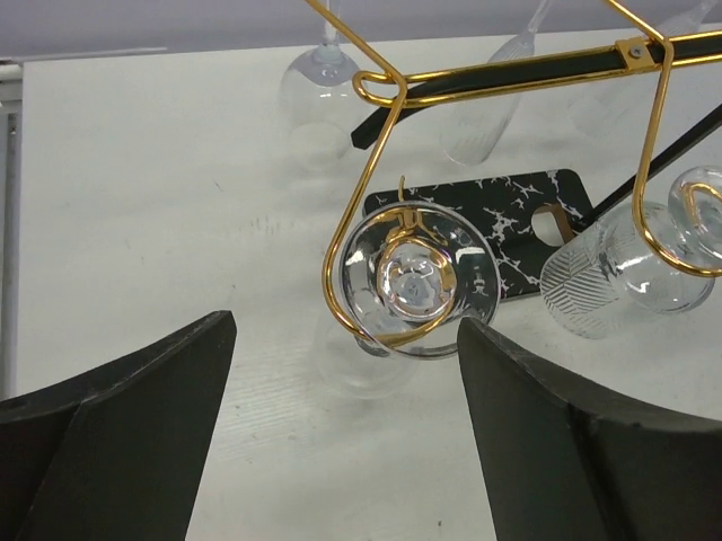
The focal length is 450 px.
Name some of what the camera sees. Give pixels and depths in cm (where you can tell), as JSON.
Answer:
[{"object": "rack", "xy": [496, 77], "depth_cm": 22.7}, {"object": "patterned glass", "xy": [598, 282]}]

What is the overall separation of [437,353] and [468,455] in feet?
0.91

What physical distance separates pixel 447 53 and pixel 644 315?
465 millimetres

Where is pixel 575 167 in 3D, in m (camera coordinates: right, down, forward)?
(0.268, -0.133, 0.543)

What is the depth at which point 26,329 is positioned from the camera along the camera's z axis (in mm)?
395

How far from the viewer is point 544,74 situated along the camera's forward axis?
0.23 meters

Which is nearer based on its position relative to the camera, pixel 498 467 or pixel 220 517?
pixel 498 467

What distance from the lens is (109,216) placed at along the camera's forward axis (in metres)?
0.44

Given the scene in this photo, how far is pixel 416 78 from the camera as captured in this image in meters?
0.23

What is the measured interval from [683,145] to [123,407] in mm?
427

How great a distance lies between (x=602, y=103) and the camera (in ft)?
1.49

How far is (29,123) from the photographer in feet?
1.53

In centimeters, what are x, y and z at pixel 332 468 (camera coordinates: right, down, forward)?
(-2.3, 17.0, 38.8)

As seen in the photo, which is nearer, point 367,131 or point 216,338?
point 216,338

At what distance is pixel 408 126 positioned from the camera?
530 mm

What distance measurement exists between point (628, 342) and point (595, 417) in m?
0.48

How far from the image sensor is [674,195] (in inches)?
8.14

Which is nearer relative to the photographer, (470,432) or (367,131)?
(367,131)
